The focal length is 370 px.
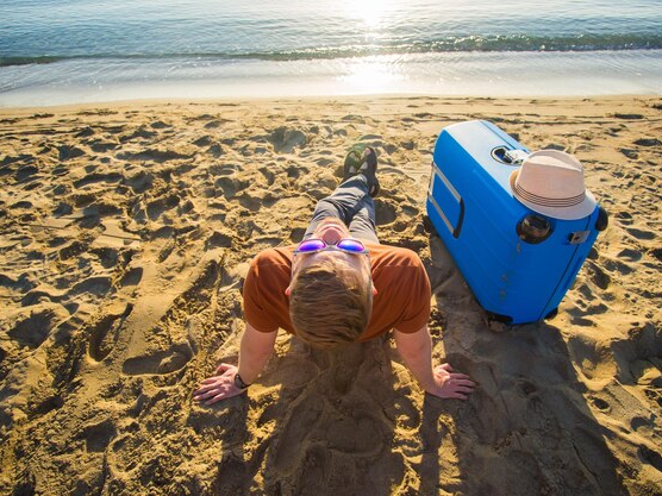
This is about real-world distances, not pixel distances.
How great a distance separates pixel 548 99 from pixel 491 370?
6.36m

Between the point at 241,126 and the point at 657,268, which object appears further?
the point at 241,126

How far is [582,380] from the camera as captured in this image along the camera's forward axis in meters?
2.29

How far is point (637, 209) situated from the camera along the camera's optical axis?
365 cm

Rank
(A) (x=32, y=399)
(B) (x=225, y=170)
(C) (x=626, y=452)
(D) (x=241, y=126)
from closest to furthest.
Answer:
(C) (x=626, y=452), (A) (x=32, y=399), (B) (x=225, y=170), (D) (x=241, y=126)

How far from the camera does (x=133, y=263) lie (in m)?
3.34

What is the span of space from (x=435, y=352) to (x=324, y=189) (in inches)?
87.6

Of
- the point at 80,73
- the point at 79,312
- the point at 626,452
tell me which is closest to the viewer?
the point at 626,452

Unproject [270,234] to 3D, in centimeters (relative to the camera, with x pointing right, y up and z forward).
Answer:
(-58, 13, 357)

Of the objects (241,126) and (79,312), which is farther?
(241,126)

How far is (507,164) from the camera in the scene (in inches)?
99.3

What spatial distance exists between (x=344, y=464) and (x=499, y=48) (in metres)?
11.2

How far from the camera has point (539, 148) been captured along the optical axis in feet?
15.9

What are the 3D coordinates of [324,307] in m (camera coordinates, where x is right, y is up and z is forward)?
(-0.02, -0.24, 1.46)

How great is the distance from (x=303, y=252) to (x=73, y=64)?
11253 millimetres

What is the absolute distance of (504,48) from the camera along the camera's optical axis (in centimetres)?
979

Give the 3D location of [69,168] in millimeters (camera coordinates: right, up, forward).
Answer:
(-3235, 990, 4686)

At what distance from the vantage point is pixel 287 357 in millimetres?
2592

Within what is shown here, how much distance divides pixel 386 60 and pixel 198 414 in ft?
31.1

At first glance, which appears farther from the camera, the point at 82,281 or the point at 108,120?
the point at 108,120

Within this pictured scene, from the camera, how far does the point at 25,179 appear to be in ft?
15.0

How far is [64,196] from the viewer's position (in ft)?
13.6

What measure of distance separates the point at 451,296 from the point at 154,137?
15.4 feet
